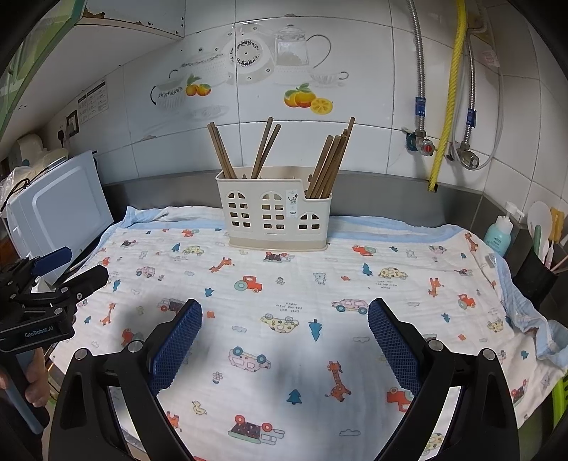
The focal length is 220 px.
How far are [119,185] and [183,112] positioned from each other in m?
0.313

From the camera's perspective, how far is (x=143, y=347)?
0.214 ft

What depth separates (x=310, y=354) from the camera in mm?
243

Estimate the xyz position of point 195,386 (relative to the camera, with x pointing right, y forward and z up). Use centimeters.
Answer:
(-10.5, 20.4, -17.4)

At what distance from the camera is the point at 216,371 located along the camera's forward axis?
0.735 feet

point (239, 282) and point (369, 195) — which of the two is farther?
point (369, 195)

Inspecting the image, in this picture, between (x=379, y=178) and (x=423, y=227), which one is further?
(x=423, y=227)

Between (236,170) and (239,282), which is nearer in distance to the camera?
(239,282)

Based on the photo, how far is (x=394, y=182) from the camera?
0.430 metres

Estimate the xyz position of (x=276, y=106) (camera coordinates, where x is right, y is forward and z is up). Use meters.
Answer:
(-0.015, 0.394, 0.281)

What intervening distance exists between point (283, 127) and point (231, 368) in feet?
1.458

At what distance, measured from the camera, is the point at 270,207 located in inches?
14.24

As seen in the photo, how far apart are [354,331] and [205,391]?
0.672 ft

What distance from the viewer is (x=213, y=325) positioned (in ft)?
0.922

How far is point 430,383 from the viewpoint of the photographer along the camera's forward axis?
48 millimetres

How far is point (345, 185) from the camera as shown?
0.453 metres

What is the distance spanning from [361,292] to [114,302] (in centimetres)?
43.0
